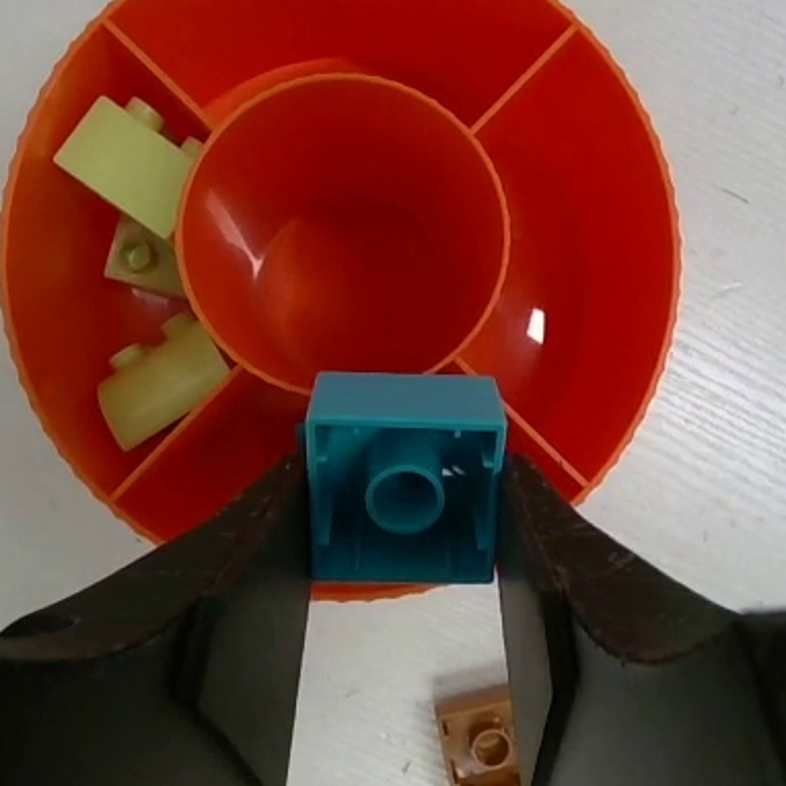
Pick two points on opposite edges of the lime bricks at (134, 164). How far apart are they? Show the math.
True size ≈ 2.0 cm
Edge pixels: (107, 203), (159, 131)
Size in the image = √((159 - 107)² + (203 - 131)²) = 89 px
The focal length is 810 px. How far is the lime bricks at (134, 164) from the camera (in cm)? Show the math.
Distance from the camera = focal length × true size / size in the image = 810 × 2.0 / 89 = 18.2 cm
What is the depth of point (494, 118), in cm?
17.9
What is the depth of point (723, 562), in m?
0.28
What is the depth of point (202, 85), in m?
0.20
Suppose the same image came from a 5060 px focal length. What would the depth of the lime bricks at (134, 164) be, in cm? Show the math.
Distance from the camera = focal length × true size / size in the image = 5060 × 2.0 / 89 = 113.7 cm
